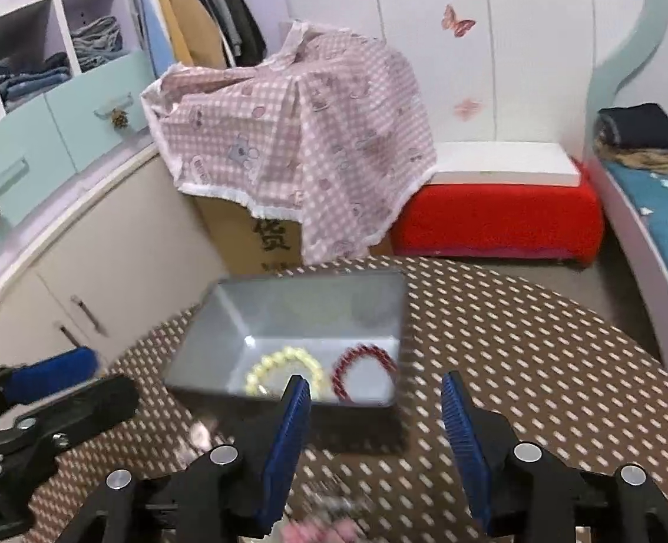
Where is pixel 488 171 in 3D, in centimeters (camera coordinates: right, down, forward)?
(50.3, -34.1, 110.6)

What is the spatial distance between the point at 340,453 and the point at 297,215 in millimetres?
649

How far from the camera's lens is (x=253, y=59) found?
1174 millimetres

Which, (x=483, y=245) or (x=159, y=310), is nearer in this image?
(x=159, y=310)

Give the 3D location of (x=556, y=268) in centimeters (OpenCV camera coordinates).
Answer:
(83.9, -2.3, 120.2)

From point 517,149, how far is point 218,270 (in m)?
1.16

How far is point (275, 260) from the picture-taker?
1055mm

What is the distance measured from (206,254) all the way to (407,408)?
0.97 metres

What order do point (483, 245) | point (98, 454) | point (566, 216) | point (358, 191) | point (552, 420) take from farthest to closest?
point (483, 245) → point (566, 216) → point (358, 191) → point (98, 454) → point (552, 420)

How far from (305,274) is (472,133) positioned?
4.425 feet

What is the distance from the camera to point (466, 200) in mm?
1141

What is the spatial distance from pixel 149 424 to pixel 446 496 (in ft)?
0.78

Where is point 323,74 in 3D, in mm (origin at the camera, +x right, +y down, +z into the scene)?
(-32, -442, 734)

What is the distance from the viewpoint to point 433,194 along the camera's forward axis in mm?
1168

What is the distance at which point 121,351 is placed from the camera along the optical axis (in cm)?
77.1

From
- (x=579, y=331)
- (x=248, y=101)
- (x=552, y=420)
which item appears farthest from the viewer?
(x=248, y=101)

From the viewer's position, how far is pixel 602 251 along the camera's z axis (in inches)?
47.16

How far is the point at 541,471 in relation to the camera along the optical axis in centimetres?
6.0

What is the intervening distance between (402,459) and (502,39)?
1.41 m

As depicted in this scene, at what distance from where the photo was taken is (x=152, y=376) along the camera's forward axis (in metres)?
0.30

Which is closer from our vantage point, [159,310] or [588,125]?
[159,310]

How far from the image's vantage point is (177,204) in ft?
3.12

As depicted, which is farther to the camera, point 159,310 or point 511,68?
point 511,68
